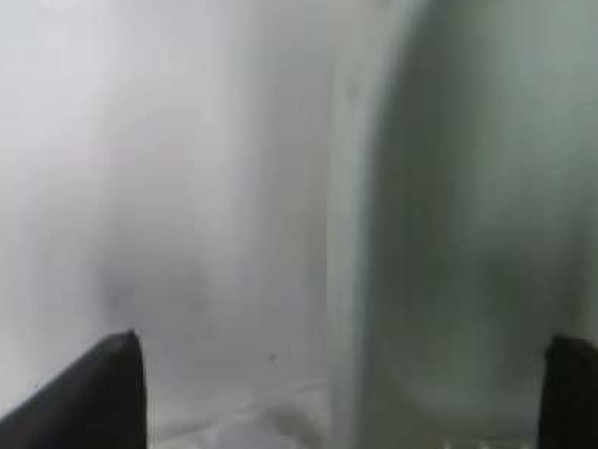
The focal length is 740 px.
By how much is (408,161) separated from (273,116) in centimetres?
3.2

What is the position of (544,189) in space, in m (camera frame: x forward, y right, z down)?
(0.167, 0.056, -0.008)

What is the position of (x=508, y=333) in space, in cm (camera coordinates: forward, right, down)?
(18.0, 5.1, 2.7)

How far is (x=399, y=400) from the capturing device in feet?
0.60

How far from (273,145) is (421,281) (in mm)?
48

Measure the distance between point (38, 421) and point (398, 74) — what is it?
9.9 cm

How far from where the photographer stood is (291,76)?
154 mm

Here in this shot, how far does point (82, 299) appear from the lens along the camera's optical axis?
16.9 cm

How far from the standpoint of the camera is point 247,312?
173mm

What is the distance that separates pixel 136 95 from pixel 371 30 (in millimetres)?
50

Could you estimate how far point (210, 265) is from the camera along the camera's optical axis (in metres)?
0.17

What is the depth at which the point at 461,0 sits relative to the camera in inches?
5.94

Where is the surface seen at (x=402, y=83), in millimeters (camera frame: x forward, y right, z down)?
(156, 22, -30)

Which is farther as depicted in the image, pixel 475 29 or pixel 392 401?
pixel 392 401

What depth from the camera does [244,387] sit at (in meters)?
0.18

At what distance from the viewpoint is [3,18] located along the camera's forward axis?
14.5 cm

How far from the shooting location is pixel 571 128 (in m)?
0.16

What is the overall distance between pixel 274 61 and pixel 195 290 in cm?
5.5

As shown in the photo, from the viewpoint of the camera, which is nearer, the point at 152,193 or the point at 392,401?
the point at 152,193

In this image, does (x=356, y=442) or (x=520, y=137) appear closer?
(x=520, y=137)
